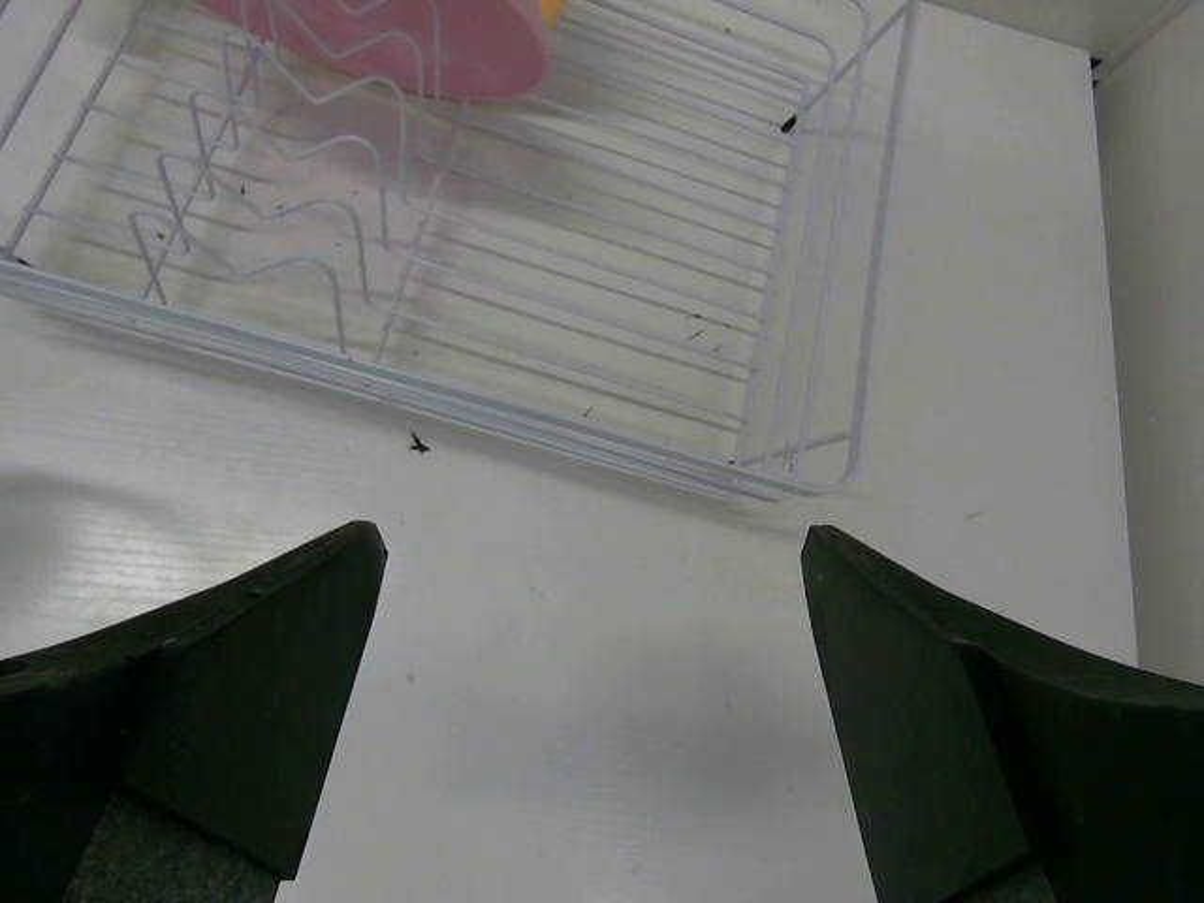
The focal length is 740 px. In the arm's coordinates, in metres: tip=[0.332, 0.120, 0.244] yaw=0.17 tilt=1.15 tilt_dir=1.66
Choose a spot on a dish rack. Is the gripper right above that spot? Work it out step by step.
Dish rack: pixel (807, 285)
Where the gripper would land: (521, 605)
Error right in the picture ≈ 0.167 m
Error up in the picture ≈ 0.196 m
Picture right, in the arm's axes = (cos(yaw), sin(yaw)) = (cos(0.17), sin(0.17)) = (0.986, 0.169)
Picture up, in the arm's axes = (-sin(yaw), cos(yaw)) = (-0.169, 0.986)
Move = error right × picture right + error up × picture up = 0.167 × (0.986, 0.169) + 0.196 × (-0.169, 0.986) = (0.132, 0.221) m
New position = tip + move = (0.332, 0.120) + (0.132, 0.221) = (0.464, 0.341) m
Length of the move = √(0.132² + 0.221²) = 0.257 m
Lined up (within 0.02 m)? 0.257 ≥ 0.02, so no
